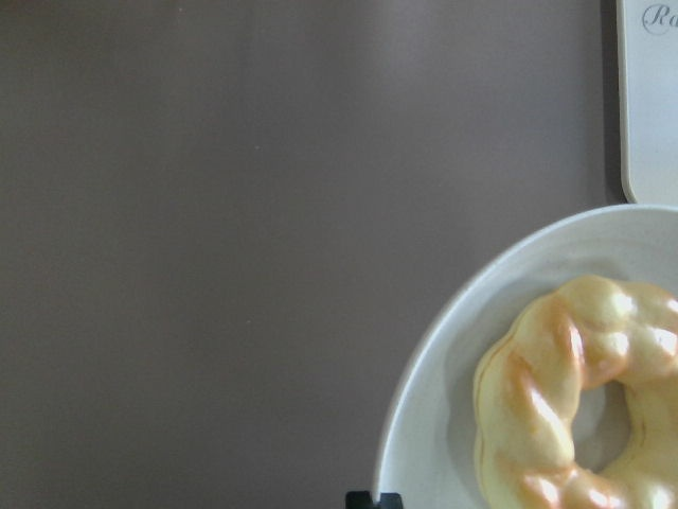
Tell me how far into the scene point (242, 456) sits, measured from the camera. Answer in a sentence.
That's 30.6 cm.
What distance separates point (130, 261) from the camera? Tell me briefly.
Around 30.8 cm.
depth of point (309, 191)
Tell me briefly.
About 33.4 cm from the camera.
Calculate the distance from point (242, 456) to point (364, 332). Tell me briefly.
approx 10.9 cm
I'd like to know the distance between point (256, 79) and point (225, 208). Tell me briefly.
Approximately 9.3 cm.
